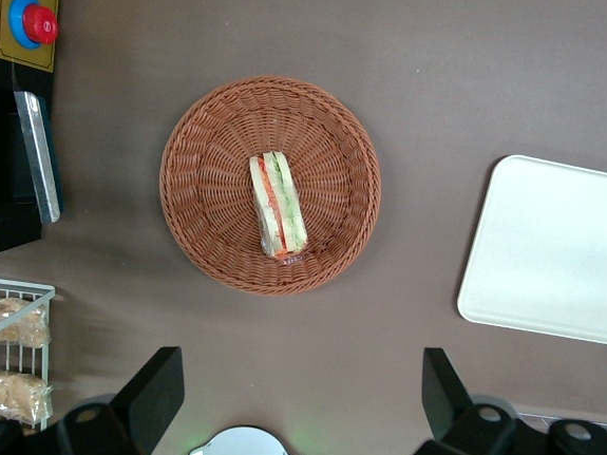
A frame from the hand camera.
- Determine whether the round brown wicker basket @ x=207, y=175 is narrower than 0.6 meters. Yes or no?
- yes
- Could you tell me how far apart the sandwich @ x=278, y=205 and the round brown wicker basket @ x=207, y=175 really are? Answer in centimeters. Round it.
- roughly 13 centimeters
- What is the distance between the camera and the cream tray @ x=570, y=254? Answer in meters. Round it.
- roughly 0.63 meters
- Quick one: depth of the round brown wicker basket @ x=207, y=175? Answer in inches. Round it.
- roughly 23 inches
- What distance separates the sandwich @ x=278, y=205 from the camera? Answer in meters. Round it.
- roughly 0.51 meters
